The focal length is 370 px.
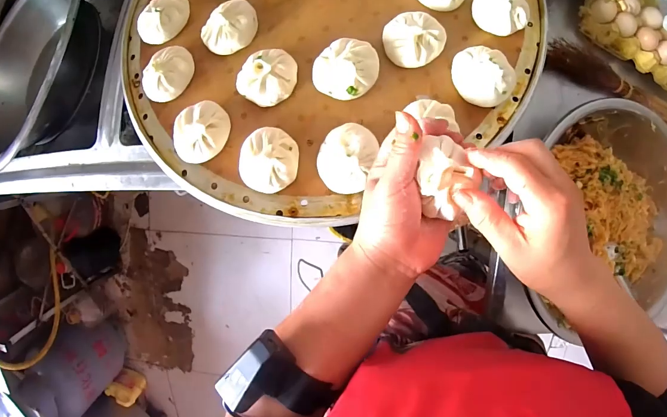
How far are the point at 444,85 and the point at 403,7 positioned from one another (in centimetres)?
11.2

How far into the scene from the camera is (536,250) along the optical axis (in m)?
0.213

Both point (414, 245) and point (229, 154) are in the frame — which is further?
point (229, 154)

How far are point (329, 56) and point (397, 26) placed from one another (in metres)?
0.080

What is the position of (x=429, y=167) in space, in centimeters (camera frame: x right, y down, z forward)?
(6.7, -3.0, 25.2)

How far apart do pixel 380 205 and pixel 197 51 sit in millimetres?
307

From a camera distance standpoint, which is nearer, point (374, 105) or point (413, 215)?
point (413, 215)

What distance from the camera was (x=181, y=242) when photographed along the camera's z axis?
1407 millimetres

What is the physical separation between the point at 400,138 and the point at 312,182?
172mm

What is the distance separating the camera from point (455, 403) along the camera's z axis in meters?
0.169

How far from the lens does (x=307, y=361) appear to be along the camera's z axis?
273 mm

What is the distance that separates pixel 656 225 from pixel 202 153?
71.1 centimetres

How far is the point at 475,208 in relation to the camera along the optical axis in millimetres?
239

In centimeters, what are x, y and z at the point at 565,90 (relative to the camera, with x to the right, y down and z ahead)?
(35.5, -20.4, 47.9)

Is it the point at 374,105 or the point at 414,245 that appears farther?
the point at 374,105

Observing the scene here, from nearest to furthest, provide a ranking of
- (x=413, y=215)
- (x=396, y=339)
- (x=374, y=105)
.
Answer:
(x=413, y=215)
(x=396, y=339)
(x=374, y=105)

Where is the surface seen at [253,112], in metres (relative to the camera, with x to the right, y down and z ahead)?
(-0.095, -0.109, 0.404)

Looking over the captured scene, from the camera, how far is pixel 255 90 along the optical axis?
0.369m

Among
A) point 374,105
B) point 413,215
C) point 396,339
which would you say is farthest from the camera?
point 374,105

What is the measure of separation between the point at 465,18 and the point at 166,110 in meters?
0.366

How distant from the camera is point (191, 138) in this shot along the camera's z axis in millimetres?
367

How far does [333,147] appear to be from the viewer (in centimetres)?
37.3

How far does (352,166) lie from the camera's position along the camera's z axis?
0.364 m
